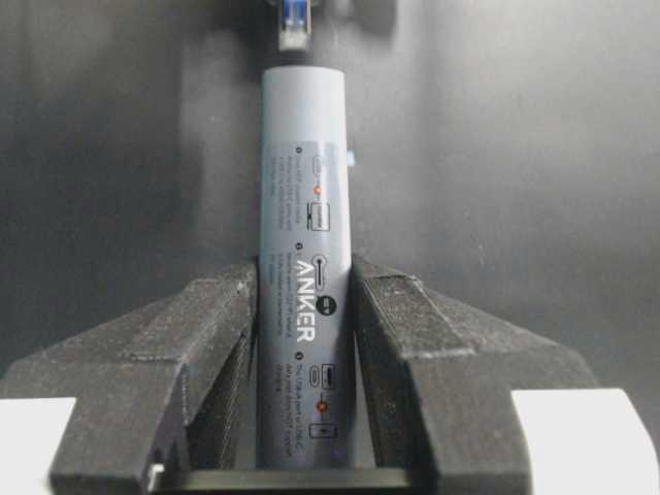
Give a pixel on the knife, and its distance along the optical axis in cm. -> knife not visible
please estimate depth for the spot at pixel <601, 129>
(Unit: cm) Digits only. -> 28.5
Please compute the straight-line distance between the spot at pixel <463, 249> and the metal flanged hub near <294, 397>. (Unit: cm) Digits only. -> no metal flanged hub in view
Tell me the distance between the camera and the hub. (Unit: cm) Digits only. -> 15.1
